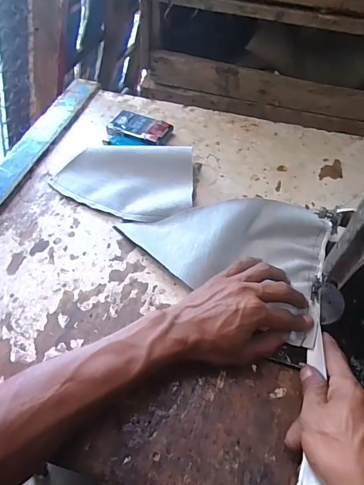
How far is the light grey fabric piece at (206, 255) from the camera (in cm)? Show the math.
Endpoints: (114, 226), (325, 254)
Physical span ~ 26.7 cm
Span in the image = sqrt((325 - 114)**2 + (254 - 226)**2) = 213 px
Focal length ~ 360 px
Depth = focal length * physical span / span in the image = 360 * 26.7 / 213 = 45.1 cm
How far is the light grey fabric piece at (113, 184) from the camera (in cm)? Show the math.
Endpoints: (49, 183), (193, 184)
Physical span ~ 21.0 cm
Span in the image = sqrt((193 - 49)**2 + (184 - 183)**2) = 144 px
Depth = focal length * physical span / span in the image = 360 * 21.0 / 144 = 52.5 cm
